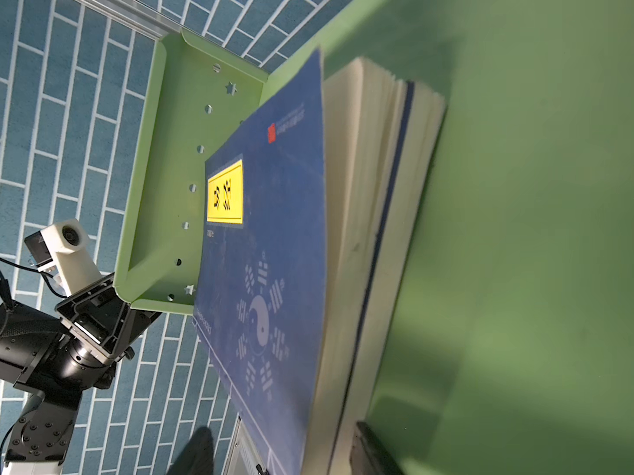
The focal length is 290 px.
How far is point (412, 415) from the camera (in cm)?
8.7
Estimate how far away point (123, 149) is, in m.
0.593
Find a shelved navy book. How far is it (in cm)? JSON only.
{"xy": [306, 235], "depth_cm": 9.2}
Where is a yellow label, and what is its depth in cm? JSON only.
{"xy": [225, 188], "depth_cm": 18.2}
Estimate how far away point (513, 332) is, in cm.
6.8
